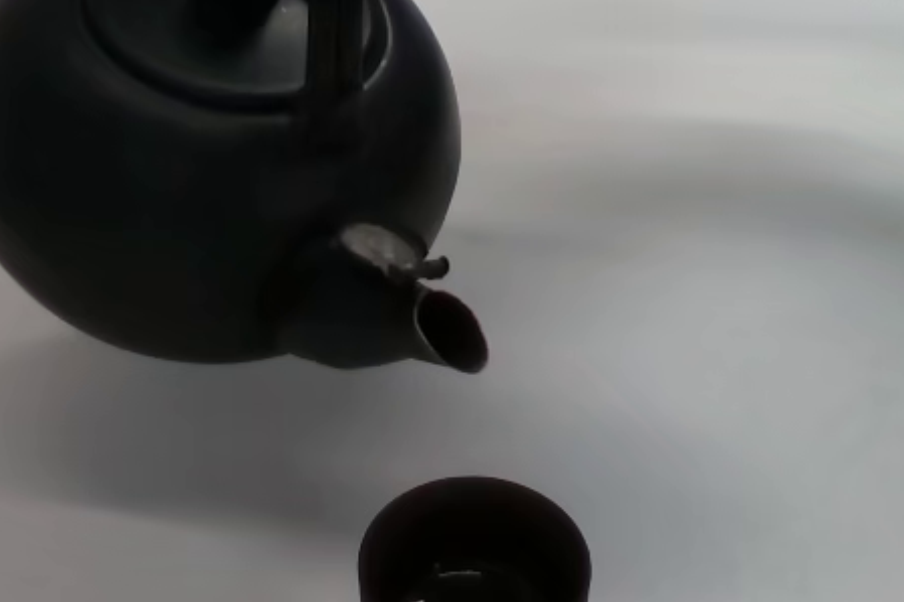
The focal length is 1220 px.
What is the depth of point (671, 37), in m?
0.602
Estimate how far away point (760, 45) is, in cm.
59.0
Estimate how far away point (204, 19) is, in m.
0.284
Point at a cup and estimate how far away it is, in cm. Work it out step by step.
Location: (476, 576)
Endpoints: (359, 573), (590, 573)
Size in the image = 590 − 359 = 231 px
Actual size ≈ 5.2 cm
Distance = focal length × actual size / size in the image = 1220 × 5.2 / 231 = 27.5 cm
